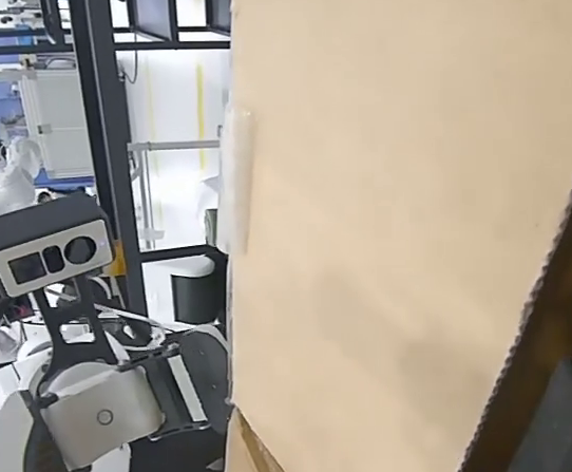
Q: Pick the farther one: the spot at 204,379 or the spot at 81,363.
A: spot at 81,363
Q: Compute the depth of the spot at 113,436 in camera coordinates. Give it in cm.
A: 26.4
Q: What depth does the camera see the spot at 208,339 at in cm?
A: 25.9
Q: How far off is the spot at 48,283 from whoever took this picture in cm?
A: 28.0
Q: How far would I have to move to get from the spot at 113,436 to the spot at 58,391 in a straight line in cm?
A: 3.8
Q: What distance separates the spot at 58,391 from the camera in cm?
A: 26.7
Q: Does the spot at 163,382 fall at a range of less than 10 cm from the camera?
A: No.
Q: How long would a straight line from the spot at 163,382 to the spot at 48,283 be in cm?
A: 8.2
